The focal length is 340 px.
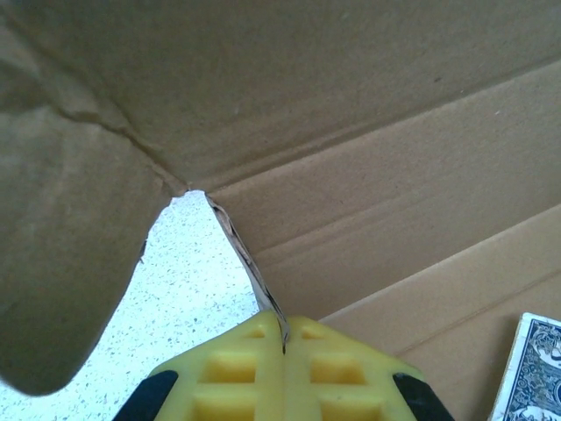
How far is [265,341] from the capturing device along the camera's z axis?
0.242ft

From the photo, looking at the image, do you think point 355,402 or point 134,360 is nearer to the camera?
point 355,402

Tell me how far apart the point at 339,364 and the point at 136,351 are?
27.8 centimetres

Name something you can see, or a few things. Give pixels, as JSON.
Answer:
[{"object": "box", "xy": [394, 219]}]

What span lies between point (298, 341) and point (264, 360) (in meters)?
0.011

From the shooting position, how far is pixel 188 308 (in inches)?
12.57

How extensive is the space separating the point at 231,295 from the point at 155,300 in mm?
85

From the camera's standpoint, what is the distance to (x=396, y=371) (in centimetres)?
6.3

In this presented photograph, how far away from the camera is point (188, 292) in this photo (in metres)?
0.338

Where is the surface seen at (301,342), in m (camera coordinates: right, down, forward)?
(0.004, 0.029, 0.074)

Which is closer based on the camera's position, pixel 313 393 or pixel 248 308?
pixel 313 393

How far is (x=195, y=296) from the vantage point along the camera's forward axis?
1.084 feet

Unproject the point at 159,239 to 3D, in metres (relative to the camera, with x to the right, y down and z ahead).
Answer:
(-0.155, 0.037, 0.438)

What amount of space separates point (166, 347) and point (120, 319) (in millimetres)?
75

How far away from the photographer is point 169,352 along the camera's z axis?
0.283m

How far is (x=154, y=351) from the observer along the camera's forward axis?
0.289 meters

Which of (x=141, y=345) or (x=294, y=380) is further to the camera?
(x=141, y=345)

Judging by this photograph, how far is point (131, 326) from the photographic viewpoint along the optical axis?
12.60 inches
